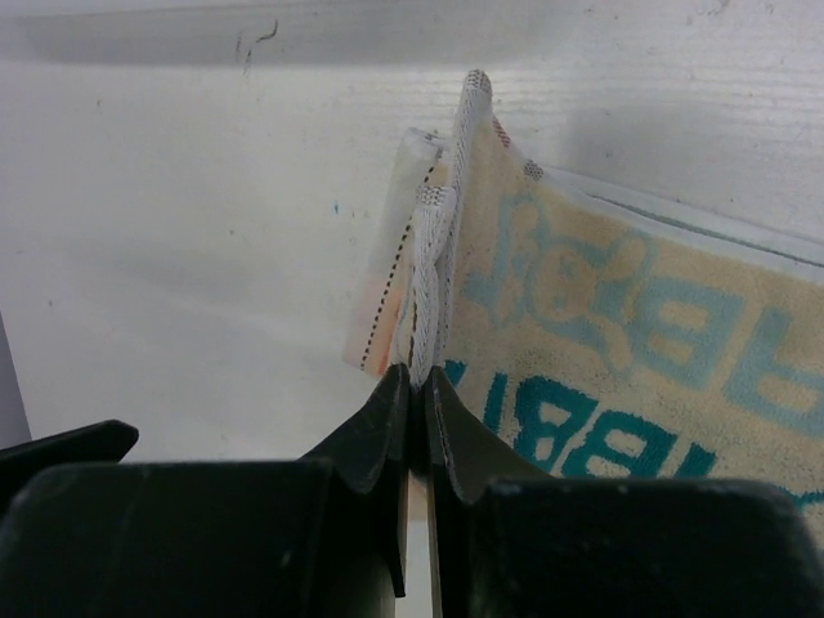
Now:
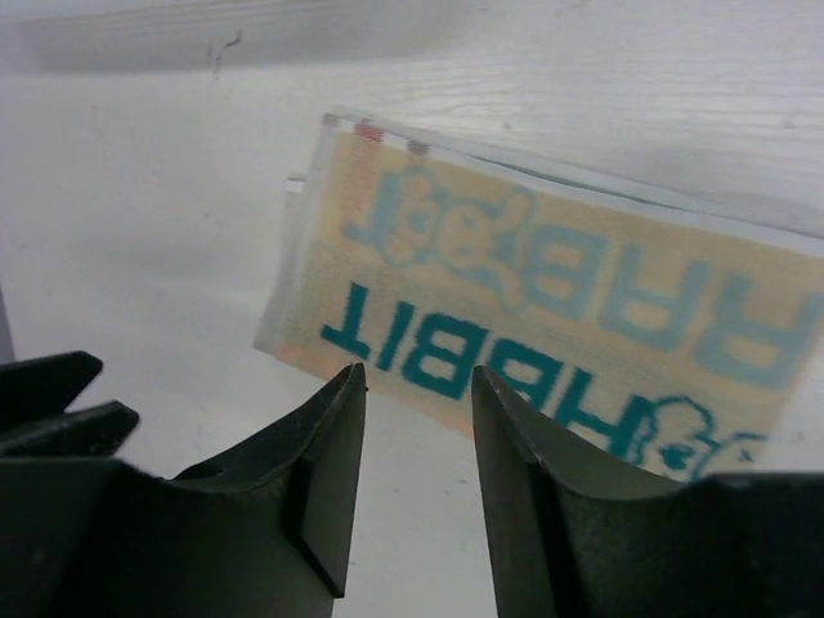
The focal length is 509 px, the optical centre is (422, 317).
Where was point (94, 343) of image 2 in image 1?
[105, 361]
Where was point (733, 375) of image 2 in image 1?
out of view
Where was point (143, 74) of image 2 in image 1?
[155, 66]
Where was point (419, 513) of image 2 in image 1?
hidden
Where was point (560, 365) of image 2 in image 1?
[673, 438]
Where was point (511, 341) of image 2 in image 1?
[618, 410]
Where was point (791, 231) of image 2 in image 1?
out of view
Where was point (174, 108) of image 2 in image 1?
[194, 110]
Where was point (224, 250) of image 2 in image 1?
[256, 275]
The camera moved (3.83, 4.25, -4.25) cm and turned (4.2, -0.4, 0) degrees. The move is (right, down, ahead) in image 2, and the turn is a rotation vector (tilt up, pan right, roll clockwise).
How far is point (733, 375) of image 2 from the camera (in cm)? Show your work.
Same point in image 1: out of view, so can't triangulate
Depth ~ 22.1 cm
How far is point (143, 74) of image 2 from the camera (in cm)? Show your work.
Same point in image 1: (155, 66)
Lens distortion: small
Without the rotation = (155, 66) rotated by (-4.2, 0.4, 0) degrees = (168, 112)
Parallax in y = 112 - 74 = 38 px
Pixels from centre = 112 - 317 = -205 px
Depth = (focal length * move down - pixels from centre * move ahead) / parallax = (509 * 4.25 - (-205) * (-4.25)) / 38 = (2163.25 - 871.25) / 38 = 1292 / 38 = 34.0 cm
